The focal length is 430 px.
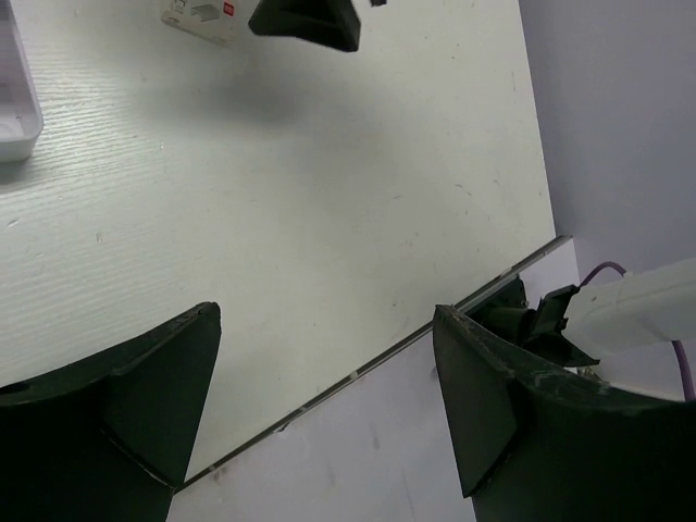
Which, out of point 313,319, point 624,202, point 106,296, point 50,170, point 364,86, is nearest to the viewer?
point 50,170

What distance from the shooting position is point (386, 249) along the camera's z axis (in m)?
0.471

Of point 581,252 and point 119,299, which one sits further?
point 581,252

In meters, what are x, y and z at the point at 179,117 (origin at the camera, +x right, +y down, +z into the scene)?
(-0.125, -0.115, 0.330)

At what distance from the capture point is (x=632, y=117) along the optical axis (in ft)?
2.019

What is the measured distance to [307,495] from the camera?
0.408 m

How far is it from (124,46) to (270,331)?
24.9 centimetres

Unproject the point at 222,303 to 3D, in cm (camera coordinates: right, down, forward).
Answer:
(-9.8, 3.2, 35.6)

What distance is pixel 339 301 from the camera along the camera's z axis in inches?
16.99

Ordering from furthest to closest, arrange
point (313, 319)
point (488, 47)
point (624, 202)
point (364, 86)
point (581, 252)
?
1. point (581, 252)
2. point (624, 202)
3. point (488, 47)
4. point (364, 86)
5. point (313, 319)

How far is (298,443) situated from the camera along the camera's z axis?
1.312 ft

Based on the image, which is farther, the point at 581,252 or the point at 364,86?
the point at 581,252

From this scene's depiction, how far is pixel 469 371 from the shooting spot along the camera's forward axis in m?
0.106

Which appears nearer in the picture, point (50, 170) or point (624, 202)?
point (50, 170)

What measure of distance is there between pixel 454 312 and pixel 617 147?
66.8 centimetres

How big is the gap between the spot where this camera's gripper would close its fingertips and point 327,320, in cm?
27.6

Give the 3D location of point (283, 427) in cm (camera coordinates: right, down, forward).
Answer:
(-5.2, 15.0, 39.1)

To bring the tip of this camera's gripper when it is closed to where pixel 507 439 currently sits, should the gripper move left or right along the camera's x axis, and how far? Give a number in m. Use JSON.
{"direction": "right", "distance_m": 0.037}

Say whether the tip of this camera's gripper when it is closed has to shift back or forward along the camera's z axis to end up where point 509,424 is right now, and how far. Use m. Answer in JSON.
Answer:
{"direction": "back", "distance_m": 0.069}

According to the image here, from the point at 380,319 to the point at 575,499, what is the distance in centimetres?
40.6

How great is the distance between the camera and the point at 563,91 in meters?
0.666

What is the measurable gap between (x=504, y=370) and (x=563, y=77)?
2.384 feet

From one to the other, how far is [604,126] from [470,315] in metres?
0.376

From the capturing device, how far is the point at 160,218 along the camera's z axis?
32.3cm

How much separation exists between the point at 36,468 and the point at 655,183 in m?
0.773

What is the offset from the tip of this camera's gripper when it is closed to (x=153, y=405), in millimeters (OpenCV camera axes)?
(-38, 16, -51)

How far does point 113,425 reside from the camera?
0.082 metres
